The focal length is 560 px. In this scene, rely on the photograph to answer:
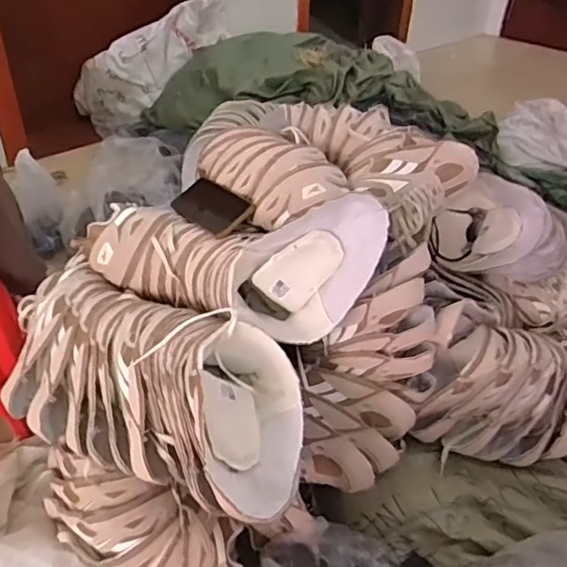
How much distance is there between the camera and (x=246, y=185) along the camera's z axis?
0.86 meters

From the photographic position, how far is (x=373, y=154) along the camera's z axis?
0.90 meters

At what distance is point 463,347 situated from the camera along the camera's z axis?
3.289ft

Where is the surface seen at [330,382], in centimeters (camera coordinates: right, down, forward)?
(6.9, 14.6, 81.7)

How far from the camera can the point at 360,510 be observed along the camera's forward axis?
79.8cm

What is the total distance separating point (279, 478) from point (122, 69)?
1.82 meters

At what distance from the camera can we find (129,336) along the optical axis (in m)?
0.75

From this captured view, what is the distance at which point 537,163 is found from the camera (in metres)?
1.95

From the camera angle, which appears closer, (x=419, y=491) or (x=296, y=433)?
(x=296, y=433)

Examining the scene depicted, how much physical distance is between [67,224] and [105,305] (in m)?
0.73

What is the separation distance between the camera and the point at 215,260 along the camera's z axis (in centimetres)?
80.1

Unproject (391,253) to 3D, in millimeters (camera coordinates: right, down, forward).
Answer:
(181, -51, 933)

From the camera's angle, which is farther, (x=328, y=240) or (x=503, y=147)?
(x=503, y=147)

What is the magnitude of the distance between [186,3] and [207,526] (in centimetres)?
187.1

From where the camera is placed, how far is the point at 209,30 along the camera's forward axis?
6.899ft

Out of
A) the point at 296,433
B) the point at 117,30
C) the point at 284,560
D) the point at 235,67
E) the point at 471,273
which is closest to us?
the point at 296,433

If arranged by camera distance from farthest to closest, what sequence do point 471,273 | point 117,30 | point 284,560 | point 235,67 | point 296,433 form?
point 117,30 → point 235,67 → point 471,273 → point 284,560 → point 296,433

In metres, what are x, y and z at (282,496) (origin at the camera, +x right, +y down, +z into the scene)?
(-0.001, 0.229, 0.597)

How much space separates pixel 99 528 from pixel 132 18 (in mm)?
2049

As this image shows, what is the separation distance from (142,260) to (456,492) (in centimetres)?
57.3

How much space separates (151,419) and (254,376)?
145mm

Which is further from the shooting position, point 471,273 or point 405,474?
point 471,273

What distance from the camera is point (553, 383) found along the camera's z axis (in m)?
0.83
